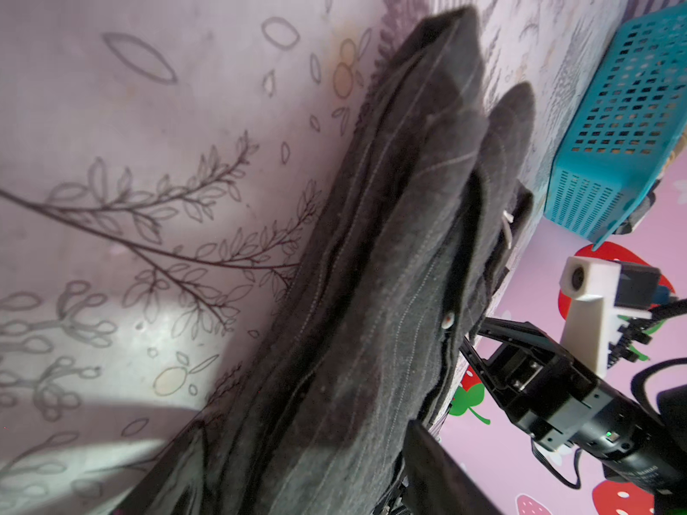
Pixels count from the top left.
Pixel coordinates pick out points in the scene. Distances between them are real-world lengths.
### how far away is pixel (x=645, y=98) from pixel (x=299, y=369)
542 mm.

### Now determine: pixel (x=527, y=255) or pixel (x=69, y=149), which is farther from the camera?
Pixel (x=527, y=255).

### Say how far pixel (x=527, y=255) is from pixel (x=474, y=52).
734 mm.

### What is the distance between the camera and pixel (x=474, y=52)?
83 mm.

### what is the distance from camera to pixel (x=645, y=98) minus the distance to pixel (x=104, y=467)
351 mm.

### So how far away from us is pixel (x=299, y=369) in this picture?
86 mm.

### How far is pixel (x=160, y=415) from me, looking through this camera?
69 mm.

